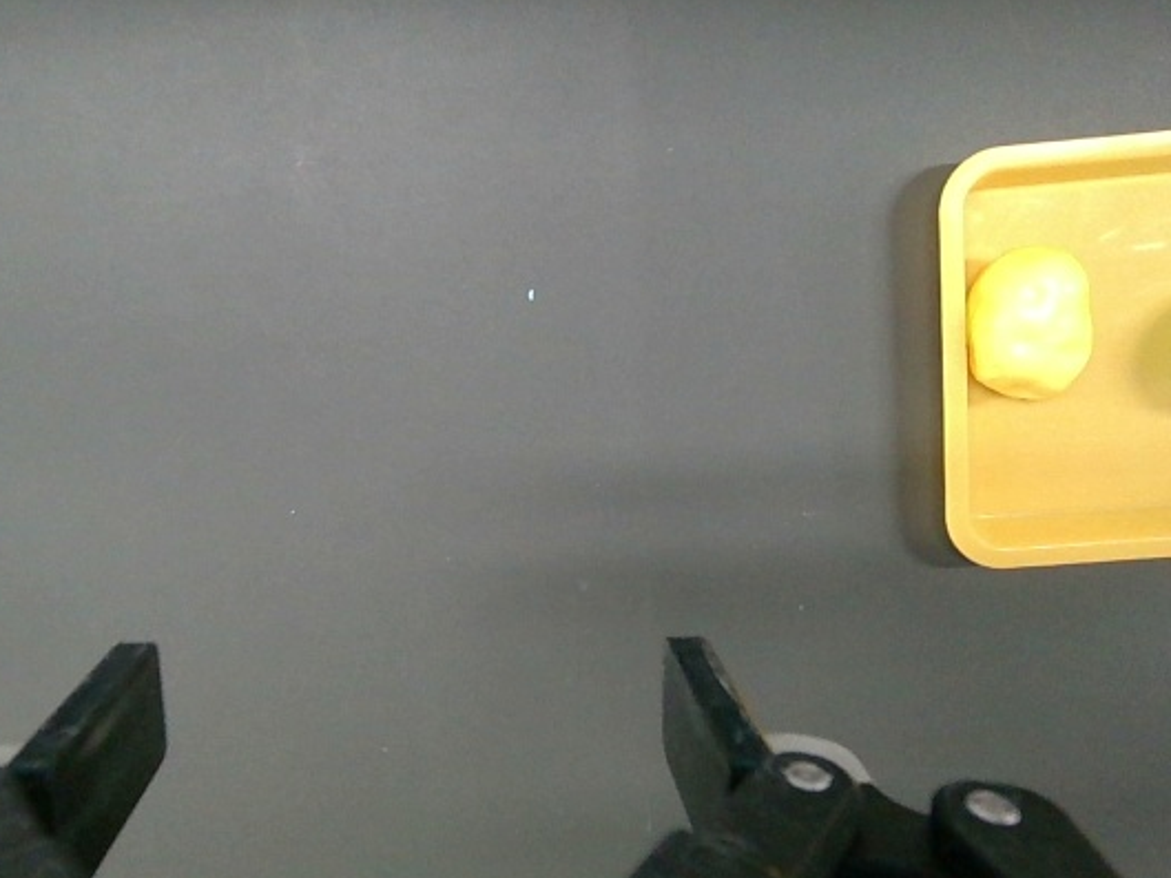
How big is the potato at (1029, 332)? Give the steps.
Physical size: about 9.1 cm
Endpoints: (1029, 246), (1029, 399)
Apparent size = 399 - 246 = 153 px
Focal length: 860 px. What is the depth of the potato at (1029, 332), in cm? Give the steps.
Depth = focal length * physical size / apparent size = 860 * 9.1 / 153 = 51.2 cm
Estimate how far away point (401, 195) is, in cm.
55.1
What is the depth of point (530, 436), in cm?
56.6
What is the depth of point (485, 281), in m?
0.555
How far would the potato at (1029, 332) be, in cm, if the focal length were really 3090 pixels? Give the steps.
Depth = focal length * physical size / apparent size = 3090 * 9.1 / 153 = 183.8 cm
